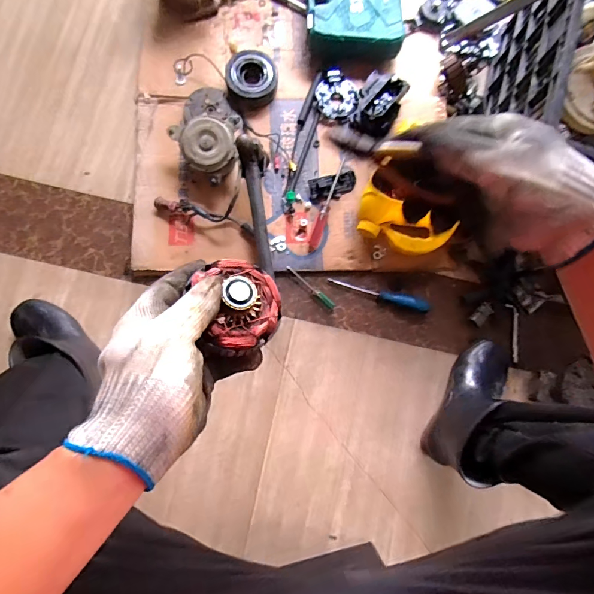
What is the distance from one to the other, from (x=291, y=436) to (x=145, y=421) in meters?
0.54

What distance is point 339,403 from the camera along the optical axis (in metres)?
0.73

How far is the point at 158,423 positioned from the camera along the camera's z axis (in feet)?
0.74

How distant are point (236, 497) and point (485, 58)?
101.5cm

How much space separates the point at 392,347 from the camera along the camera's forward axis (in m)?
0.76

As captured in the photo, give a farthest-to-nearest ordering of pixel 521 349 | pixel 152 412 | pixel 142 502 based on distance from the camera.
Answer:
pixel 521 349 > pixel 142 502 > pixel 152 412

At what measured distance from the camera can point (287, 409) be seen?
724mm

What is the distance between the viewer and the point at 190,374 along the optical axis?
0.779ft

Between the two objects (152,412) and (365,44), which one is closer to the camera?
(152,412)

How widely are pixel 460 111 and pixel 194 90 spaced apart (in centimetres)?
55.4

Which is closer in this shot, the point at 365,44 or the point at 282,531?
the point at 282,531

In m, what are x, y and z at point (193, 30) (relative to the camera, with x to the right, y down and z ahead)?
(-0.222, -0.569, 0.829)

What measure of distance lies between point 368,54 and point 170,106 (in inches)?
16.80

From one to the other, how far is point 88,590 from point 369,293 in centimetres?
61.1

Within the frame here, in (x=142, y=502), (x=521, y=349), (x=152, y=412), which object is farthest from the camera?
(x=521, y=349)

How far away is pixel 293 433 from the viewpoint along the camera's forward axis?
2.358ft

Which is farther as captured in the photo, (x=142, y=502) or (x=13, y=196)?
(x=13, y=196)

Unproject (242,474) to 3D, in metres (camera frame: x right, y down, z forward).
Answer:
(-0.099, 0.320, 0.699)

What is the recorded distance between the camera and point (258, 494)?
697 mm

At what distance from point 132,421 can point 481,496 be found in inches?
28.74

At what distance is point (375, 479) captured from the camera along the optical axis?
71.1 cm

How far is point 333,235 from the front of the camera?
2.517ft

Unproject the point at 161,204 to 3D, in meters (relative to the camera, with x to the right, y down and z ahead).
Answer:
(-0.256, -0.176, 0.736)
